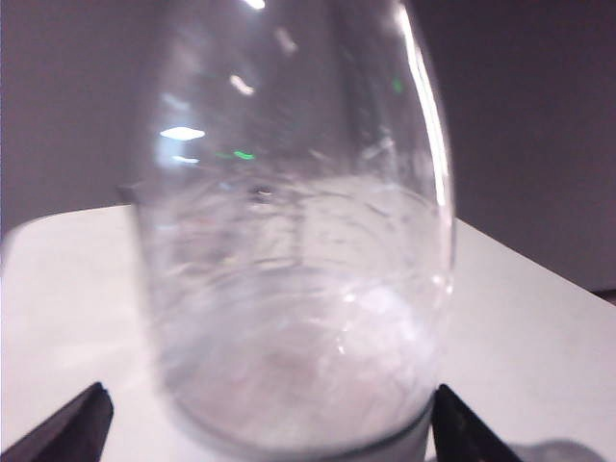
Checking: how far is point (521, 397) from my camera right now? 10.2 inches
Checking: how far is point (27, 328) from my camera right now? 12.2 inches
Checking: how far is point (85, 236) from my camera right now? 17.7 inches
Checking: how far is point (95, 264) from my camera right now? 15.6 inches
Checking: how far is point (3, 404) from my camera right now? 9.7 inches
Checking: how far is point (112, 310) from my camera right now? 13.0 inches
